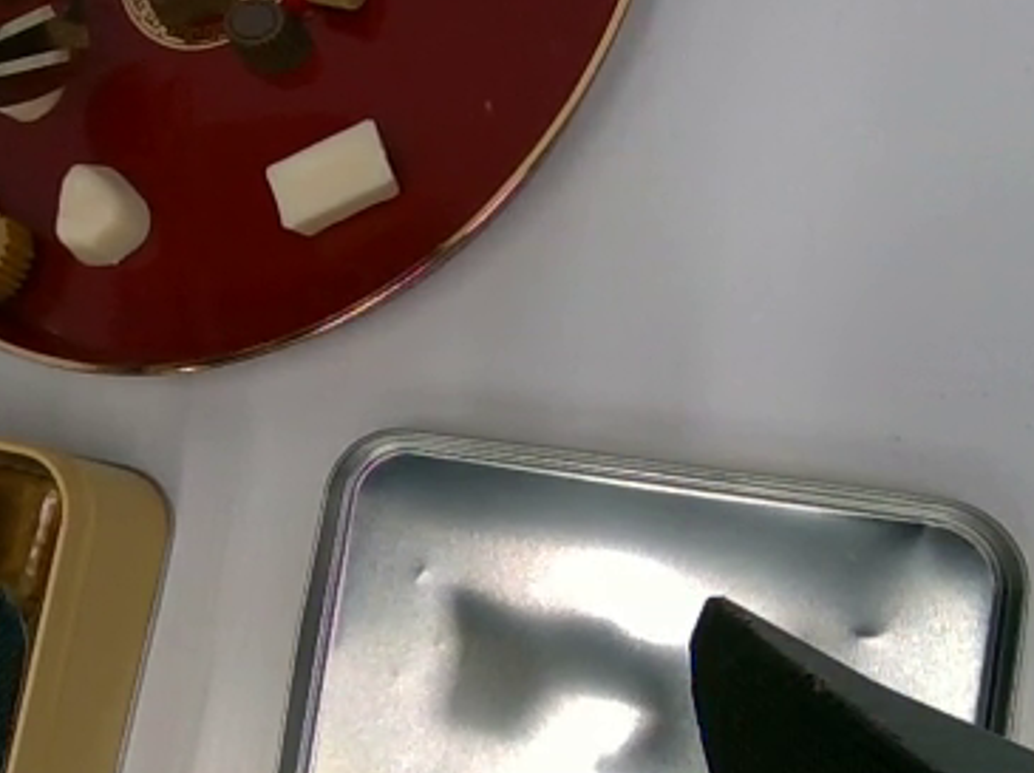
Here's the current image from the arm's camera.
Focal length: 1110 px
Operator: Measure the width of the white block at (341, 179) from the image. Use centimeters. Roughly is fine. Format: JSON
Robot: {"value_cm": 2}
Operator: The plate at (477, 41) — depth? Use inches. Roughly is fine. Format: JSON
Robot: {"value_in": 13}
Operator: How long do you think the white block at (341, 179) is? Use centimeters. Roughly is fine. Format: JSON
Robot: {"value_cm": 4}
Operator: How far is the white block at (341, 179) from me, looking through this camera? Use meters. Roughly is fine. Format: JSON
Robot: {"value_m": 0.33}
